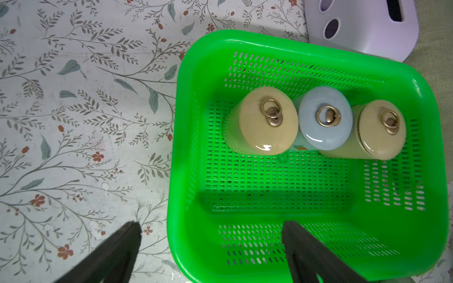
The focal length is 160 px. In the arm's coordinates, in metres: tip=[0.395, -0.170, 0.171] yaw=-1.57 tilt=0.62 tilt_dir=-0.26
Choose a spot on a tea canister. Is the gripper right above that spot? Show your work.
Tea canister: at (260, 124)
Spot straight below the gripper: (197, 188)
Gap right in the picture ≈ 0.064 m
Gap up in the picture ≈ 0.077 m
Picture right, in the arm's axes = (cos(yaw), sin(yaw)) = (cos(-1.57), sin(-1.57)) = (0.001, -1.000)
Picture up, in the arm's axes = (-sin(yaw), cos(yaw)) = (1.000, 0.001)
Move = gap right × picture right + gap up × picture up = 0.064 × (0.001, -1.000) + 0.077 × (1.000, 0.001) = (0.077, -0.064) m
Target = tip + move = (0.395, -0.170) + (0.077, -0.064) = (0.472, -0.234) m
Distance to move = √(0.077² + (-0.064)²) = 0.100 m
Lined up (within 0.02 m)? 0.100 ≥ 0.02, so no
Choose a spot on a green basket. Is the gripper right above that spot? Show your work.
Green basket: at (371, 207)
Spot straight below the gripper: (197, 188)
Gap right in the picture ≈ 0.308 m
Gap up in the picture ≈ -0.039 m
Picture right, in the arm's axes = (cos(yaw), sin(yaw)) = (cos(-1.57), sin(-1.57)) = (0.001, -1.000)
Picture up, in the arm's axes = (-sin(yaw), cos(yaw)) = (1.000, 0.001)
Move = gap right × picture right + gap up × picture up = 0.308 × (0.001, -1.000) + (-0.039) × (1.000, 0.001) = (-0.039, -0.308) m
Target = tip + move = (0.395, -0.170) + (-0.039, -0.308) = (0.356, -0.478) m
Distance to move = √((-0.039)² + (-0.308)²) = 0.310 m
Lined up (within 0.02 m)? 0.310 ≥ 0.02, so no
